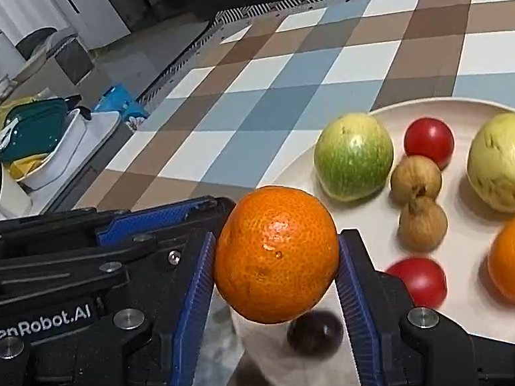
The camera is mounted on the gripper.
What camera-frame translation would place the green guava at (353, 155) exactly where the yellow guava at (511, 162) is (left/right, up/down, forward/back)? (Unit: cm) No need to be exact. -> right by 6 centimetres; down by 0 centimetres; back by 6 centimetres
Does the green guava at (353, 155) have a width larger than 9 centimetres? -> no
